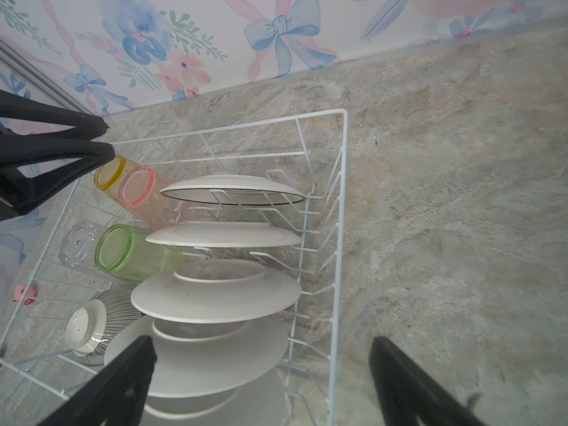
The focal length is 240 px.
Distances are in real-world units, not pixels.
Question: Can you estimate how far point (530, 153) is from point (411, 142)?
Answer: 11.9 cm

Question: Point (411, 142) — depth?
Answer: 35.3 cm

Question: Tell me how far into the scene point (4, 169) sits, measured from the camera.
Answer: 12.4 cm

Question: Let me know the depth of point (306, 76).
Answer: 46.8 cm

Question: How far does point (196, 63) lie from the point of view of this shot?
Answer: 51.5 cm

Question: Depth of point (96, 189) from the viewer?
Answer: 54.9 cm

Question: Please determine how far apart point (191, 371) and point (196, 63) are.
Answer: 55.9 cm

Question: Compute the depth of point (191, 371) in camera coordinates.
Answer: 17.5 cm

